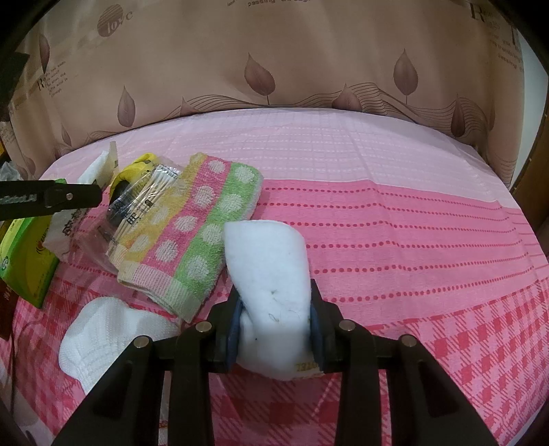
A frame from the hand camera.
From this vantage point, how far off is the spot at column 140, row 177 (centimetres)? 16.9 centimetres.
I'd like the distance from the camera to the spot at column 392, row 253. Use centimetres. 13.6 centimetres.
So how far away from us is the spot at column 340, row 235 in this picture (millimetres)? 150 millimetres.
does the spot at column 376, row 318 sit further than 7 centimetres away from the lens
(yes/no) Yes.
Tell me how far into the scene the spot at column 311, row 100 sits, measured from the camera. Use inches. 12.0 inches.
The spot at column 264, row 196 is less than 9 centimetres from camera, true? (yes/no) No.
